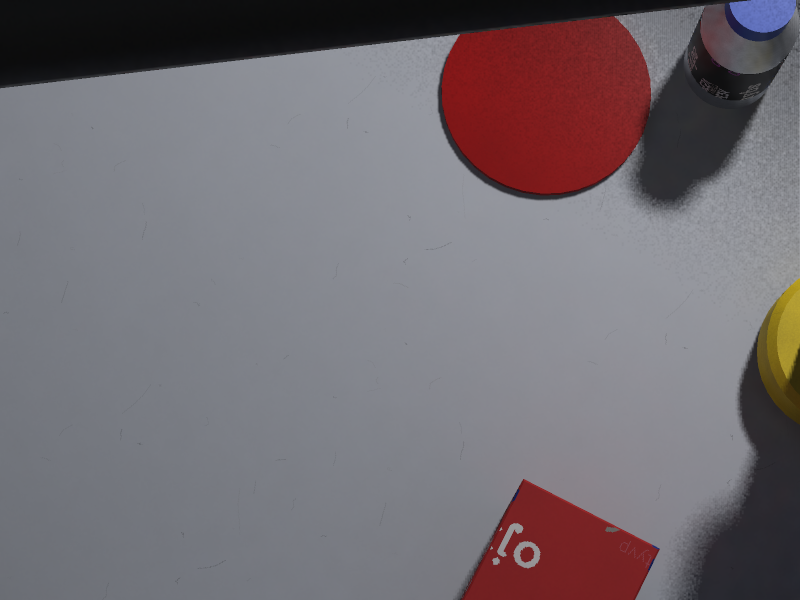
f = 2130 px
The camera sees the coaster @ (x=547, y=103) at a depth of 41.0 inches.
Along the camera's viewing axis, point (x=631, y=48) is 41.2 inches out.
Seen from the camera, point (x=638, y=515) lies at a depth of 39.6 inches.
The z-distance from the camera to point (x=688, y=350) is 40.2 inches.
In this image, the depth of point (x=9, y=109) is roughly 41.1 inches.
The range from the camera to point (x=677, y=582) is 39.4 inches.
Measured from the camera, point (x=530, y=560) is 34.0 inches away.
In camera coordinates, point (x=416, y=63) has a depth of 41.3 inches.
